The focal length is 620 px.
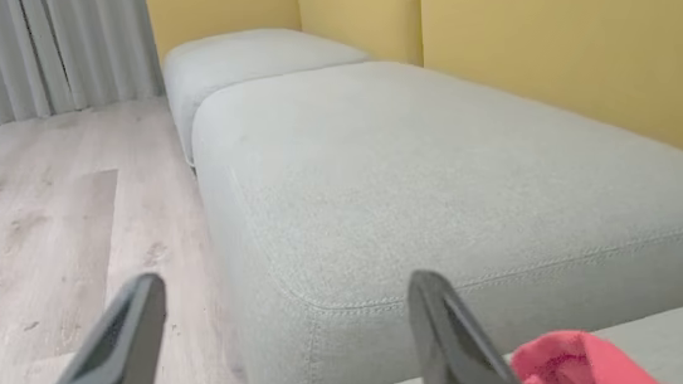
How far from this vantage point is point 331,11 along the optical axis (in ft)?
7.38

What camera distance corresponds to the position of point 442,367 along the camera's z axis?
0.09 metres

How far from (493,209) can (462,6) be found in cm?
85.2

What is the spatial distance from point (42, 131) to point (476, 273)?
288.0cm

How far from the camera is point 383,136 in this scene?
34.85 inches

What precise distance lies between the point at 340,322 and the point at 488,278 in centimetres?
14.1

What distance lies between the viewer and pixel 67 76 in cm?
333.1

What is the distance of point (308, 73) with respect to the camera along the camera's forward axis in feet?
4.68

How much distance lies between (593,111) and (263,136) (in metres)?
0.53

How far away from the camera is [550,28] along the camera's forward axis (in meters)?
1.10

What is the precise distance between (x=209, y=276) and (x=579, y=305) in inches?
35.80

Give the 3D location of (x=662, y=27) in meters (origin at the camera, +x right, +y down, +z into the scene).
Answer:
(0.425, -0.218, 0.869)

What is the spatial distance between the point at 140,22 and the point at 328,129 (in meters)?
2.76

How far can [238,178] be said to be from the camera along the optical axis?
2.901 ft

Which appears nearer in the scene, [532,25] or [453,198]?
[453,198]

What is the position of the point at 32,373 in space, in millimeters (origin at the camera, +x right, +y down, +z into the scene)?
(-557, 326, 1036)

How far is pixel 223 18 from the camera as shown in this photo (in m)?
2.73

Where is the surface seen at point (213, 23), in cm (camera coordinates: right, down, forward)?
(-56.8, -74.4, 274.2)

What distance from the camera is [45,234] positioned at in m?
1.65
